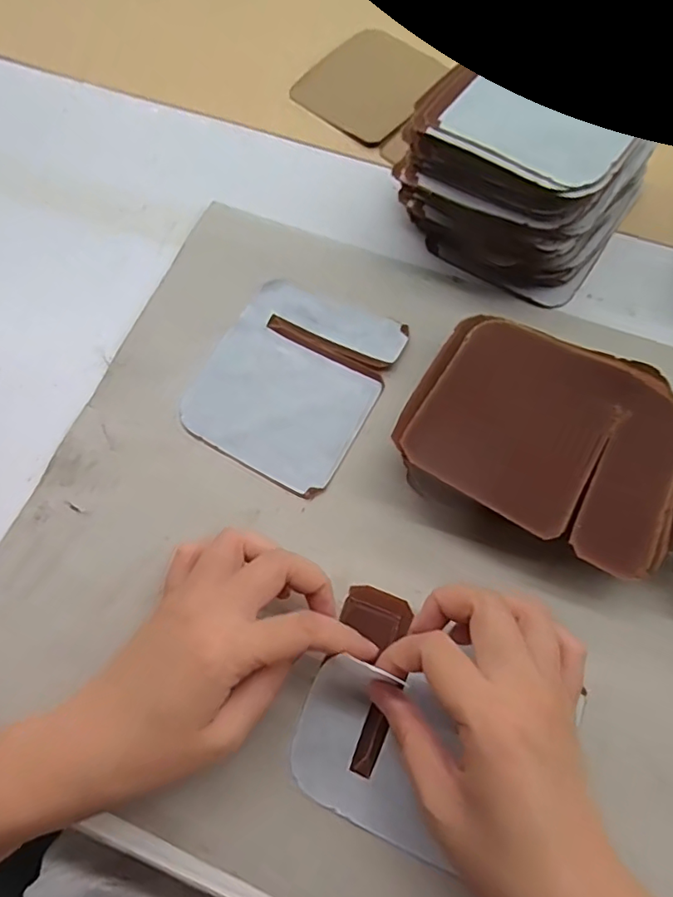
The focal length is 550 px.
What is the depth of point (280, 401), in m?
0.35
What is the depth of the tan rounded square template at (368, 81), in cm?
43.0
